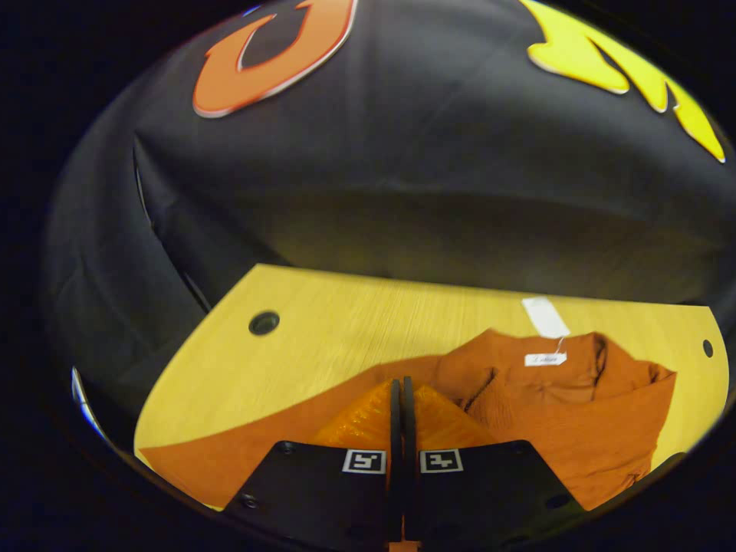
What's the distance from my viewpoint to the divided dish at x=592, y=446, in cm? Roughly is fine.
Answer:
I don't see the divided dish anywhere in the frame.
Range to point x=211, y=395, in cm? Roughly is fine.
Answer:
Approx. 25 cm
